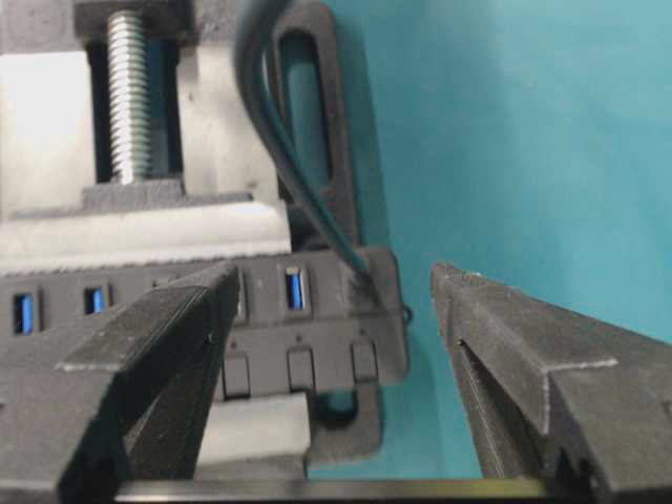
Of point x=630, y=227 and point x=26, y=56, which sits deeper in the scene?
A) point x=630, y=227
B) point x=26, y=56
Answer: A
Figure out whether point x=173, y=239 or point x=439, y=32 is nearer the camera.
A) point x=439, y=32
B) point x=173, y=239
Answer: B
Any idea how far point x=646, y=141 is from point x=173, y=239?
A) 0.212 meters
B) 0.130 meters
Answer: A
